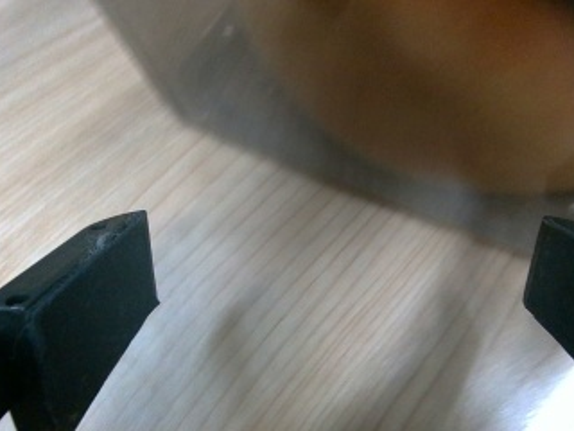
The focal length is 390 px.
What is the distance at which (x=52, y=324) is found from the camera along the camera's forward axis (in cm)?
6.1

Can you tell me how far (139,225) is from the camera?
8.5 centimetres

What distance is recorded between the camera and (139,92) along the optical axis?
0.530 ft

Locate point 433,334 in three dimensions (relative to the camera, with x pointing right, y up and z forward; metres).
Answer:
(0.044, -0.036, 0.114)

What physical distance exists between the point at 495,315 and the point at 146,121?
0.142m

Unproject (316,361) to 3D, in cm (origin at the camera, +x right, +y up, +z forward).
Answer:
(0.9, -4.3, 11.4)

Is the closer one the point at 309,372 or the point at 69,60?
the point at 309,372

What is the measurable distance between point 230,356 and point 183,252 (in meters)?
0.037

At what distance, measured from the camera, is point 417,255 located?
0.410ft

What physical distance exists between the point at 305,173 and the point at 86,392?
9.5cm

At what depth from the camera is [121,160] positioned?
148 millimetres

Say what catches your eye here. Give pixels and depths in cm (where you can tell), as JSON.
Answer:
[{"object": "orange", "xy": [461, 99]}, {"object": "blurred box wall", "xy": [282, 135], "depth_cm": 14.7}]

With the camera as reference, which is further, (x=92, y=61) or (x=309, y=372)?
(x=92, y=61)

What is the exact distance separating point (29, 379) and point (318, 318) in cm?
7.7

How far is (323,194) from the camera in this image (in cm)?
13.6

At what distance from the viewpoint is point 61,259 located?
7.0cm

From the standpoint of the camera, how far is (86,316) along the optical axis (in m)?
0.069

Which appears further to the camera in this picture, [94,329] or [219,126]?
[219,126]
